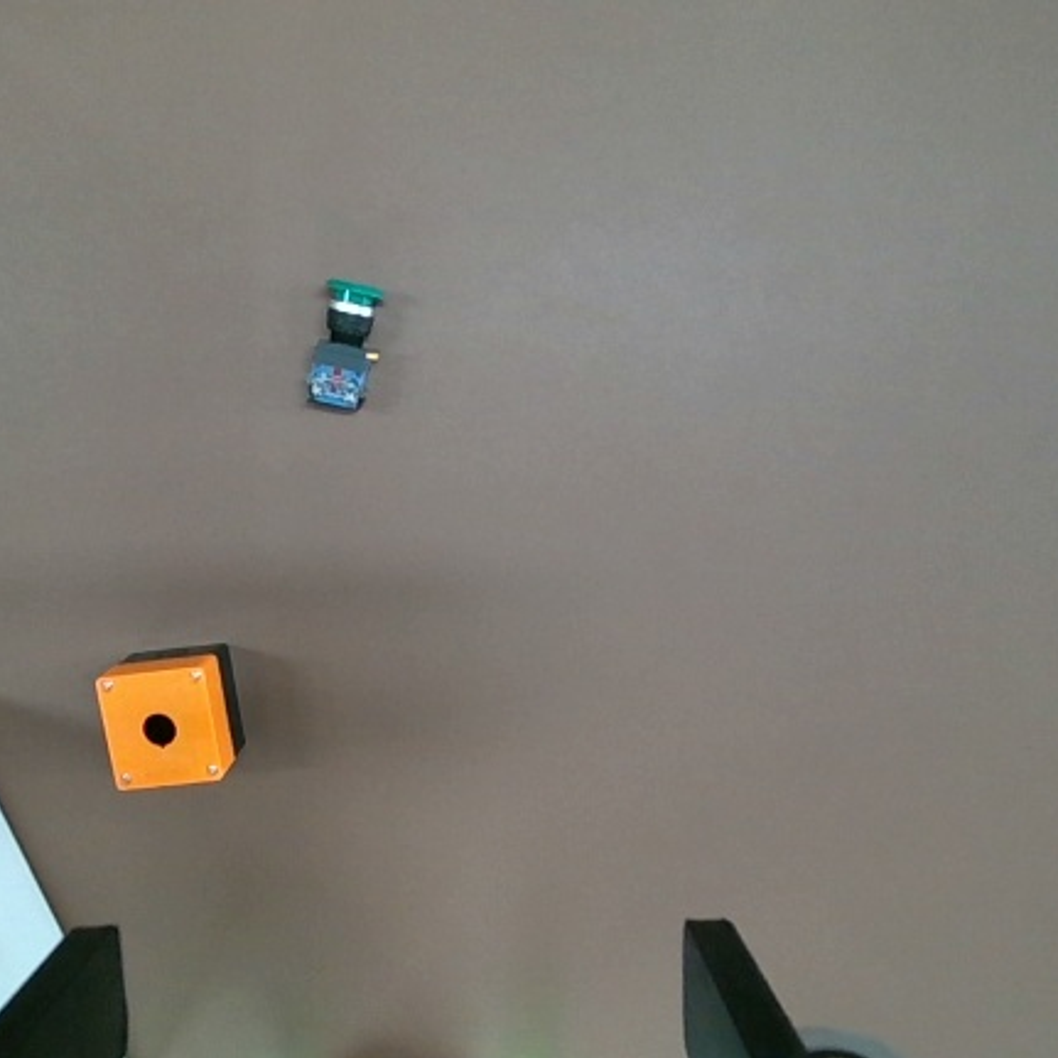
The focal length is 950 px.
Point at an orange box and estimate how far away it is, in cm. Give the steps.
Location: (170, 700)
Opposite edges: (103, 730), (236, 707)
Span in pixels = sqrt((236 - 103)^2 + (730 - 707)^2) = 135 px
True span ≈ 8.5 cm
Distance = focal length * true span / span in pixels = 950 * 8.5 / 135 = 59.8 cm
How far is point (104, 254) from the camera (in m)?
0.615
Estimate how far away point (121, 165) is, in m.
0.603
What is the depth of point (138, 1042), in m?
0.731
